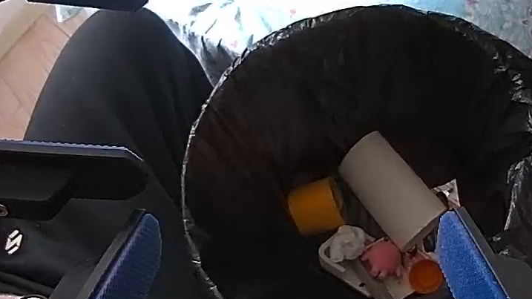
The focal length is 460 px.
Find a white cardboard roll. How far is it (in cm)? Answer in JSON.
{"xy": [380, 177], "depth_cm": 38.8}
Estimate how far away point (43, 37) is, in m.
1.330
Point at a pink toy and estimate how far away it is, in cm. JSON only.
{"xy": [383, 257], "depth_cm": 36.9}
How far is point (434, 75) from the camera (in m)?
0.322
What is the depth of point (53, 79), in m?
0.398
